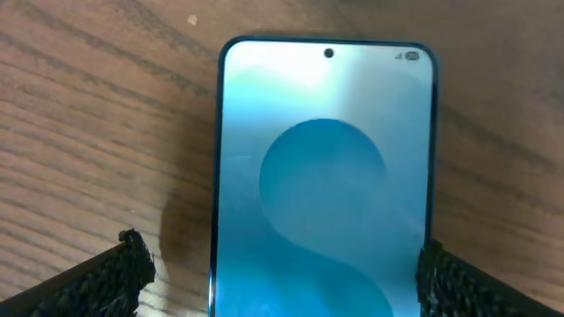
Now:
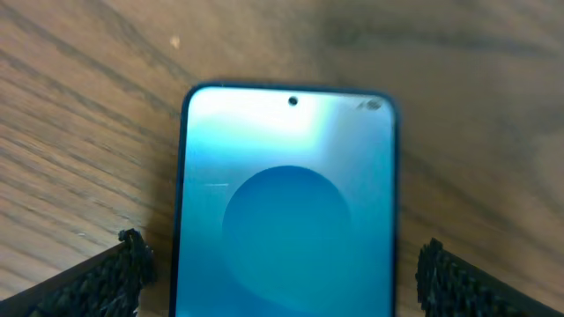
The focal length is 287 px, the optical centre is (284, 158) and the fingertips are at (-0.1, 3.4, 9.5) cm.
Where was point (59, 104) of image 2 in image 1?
[95, 95]
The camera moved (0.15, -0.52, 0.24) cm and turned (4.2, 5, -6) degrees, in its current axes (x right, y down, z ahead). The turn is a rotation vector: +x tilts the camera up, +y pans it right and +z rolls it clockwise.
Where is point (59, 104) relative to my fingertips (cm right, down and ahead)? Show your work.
Same point in image 1: (95, 95)
Lens distortion: small
Corrected for the turn = (95, 95) rotated by (-4.2, -5, 6) degrees = (68, 92)
Shift in y = 92 − 104 = -12 px
Pixels from centre = 92 − 158 = -66 px
Depth = (focal length × move down − pixels from centre × move ahead) / shift = (287 × (-0.52) − (-66) × 0.24) / (-12) = (-149.24 − (-15.84)) / (-12) = -133.4 / (-12) = 11.1 cm
Right of the camera = (x − centre x) × depth / focal length = (59 − 284) × 11.1 / 287 = -8.7 cm
Down from the camera = (y − centre y) × depth / focal length = (104 − 158) × 11.1 / 287 = -2.1 cm
From the fingertips = (right, down, depth) − fingertips = (-8.7, -2.1, 11.1) − (-0.1, 3.4, 9.5) = (-8.6, -5.5, 1.6) cm
Between the fingers? no
